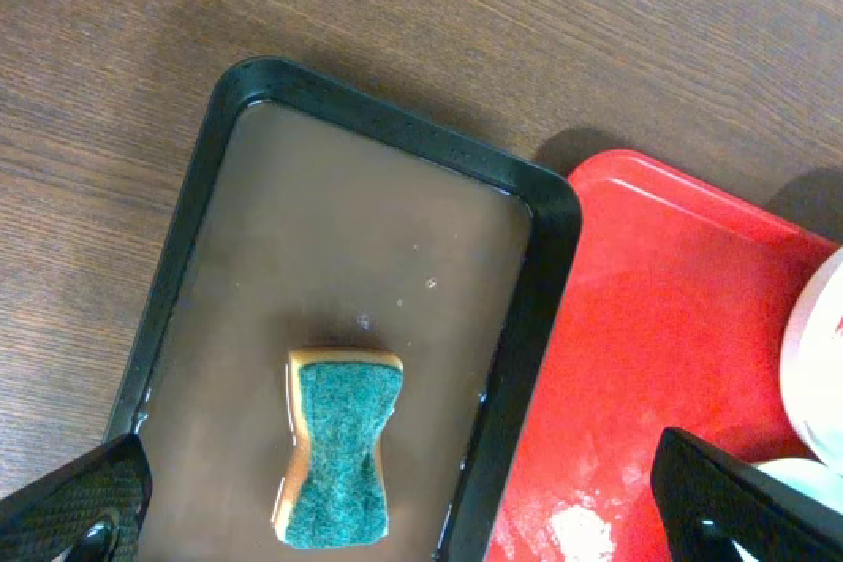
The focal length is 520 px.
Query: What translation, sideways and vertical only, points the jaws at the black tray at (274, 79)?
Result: Left: 5.9 cm / up: 5.1 cm
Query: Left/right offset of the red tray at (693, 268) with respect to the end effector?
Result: Right: 19.0 cm
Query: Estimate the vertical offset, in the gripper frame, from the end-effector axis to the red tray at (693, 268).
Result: Down: 7.0 cm
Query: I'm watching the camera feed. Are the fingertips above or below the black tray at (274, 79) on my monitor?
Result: Below
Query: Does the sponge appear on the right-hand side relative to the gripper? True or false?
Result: False
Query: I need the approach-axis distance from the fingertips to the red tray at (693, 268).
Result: Roughly 23.5 cm
